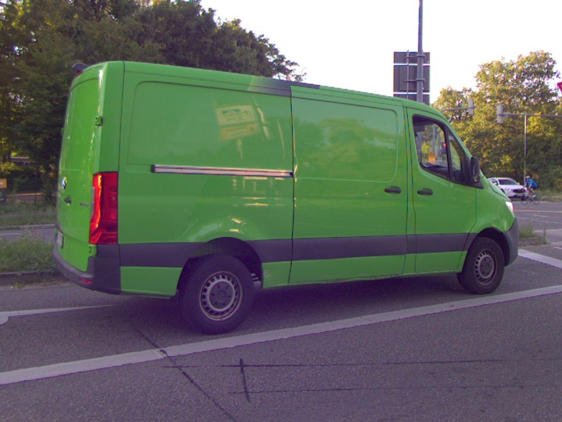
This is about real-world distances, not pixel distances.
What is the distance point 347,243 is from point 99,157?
2.62 m

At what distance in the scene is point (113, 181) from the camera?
4.46m

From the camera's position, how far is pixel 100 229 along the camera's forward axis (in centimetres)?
445

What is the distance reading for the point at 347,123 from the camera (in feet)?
18.7

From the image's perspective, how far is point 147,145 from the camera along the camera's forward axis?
4601mm

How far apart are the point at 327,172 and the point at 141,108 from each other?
6.48 feet

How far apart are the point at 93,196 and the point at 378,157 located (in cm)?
302

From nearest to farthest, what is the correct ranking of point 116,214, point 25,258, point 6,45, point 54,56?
point 116,214
point 25,258
point 54,56
point 6,45

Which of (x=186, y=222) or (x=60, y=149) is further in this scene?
(x=60, y=149)

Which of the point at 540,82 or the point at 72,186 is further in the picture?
the point at 540,82

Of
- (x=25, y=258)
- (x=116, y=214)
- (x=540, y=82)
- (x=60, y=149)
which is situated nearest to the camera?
(x=116, y=214)

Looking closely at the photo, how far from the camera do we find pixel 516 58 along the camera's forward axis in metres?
76.5

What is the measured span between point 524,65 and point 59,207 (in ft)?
270

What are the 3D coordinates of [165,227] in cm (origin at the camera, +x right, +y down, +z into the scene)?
(-99, 13, 468)

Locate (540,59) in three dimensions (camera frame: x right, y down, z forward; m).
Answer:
(36.65, -20.55, 75.79)

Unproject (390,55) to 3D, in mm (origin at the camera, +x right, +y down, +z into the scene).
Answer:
(6597, -8957, 32114)

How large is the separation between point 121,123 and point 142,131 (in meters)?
0.19

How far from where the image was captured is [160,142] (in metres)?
4.66

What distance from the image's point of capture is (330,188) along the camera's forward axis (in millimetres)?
5560

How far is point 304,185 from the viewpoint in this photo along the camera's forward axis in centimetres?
539

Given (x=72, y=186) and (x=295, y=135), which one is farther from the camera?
(x=295, y=135)

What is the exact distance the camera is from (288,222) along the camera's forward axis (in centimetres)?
532

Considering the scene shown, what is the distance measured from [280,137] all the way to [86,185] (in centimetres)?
186
